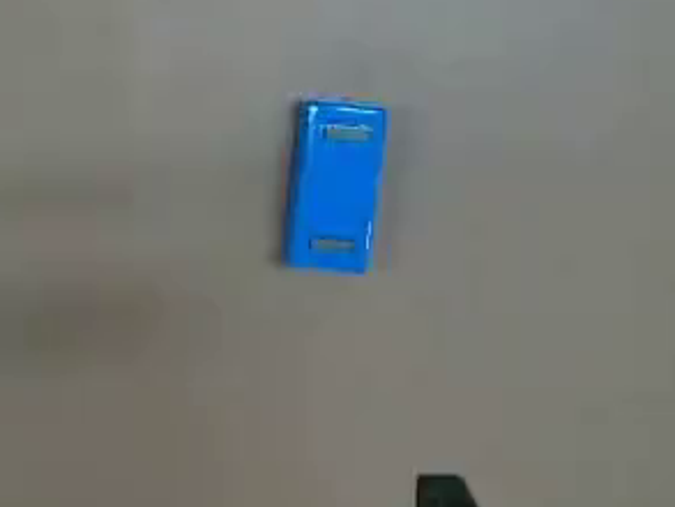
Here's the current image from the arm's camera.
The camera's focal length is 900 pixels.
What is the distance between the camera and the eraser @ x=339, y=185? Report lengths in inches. 22.5 in
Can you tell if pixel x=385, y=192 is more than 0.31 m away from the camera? yep
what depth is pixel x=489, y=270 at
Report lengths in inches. 24.9 in
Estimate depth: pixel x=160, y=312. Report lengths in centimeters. 60.8 cm
